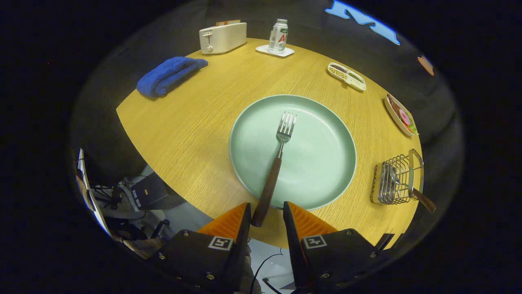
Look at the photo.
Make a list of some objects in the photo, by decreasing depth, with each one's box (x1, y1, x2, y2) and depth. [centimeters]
1. white divided dish: [327, 62, 366, 91]; 32.7 cm
2. fork with wooden handle: [251, 112, 296, 227]; 21.9 cm
3. light green plate: [229, 95, 356, 210]; 20.2 cm

